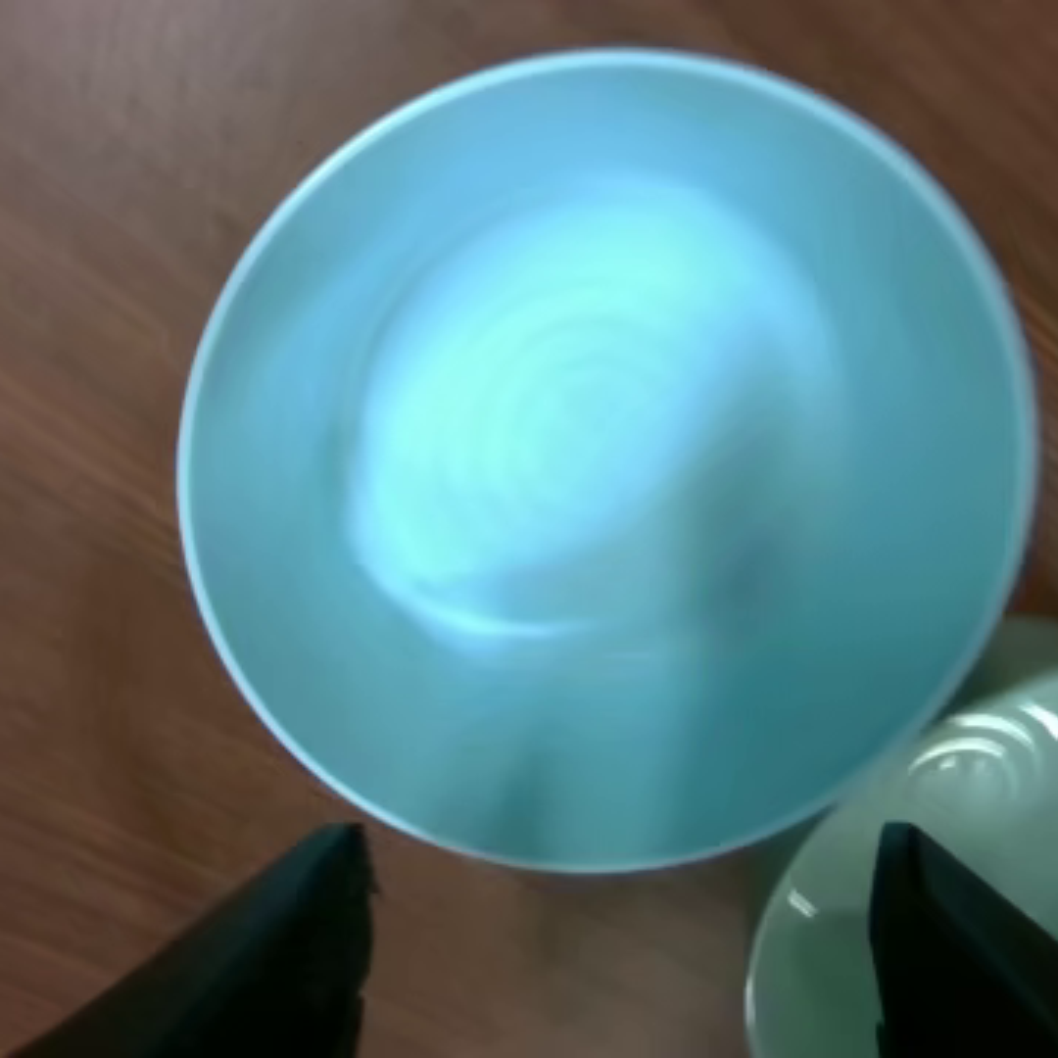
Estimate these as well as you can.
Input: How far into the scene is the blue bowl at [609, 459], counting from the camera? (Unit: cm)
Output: 17.8 centimeters
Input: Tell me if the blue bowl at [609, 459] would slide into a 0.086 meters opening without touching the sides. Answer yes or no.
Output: No
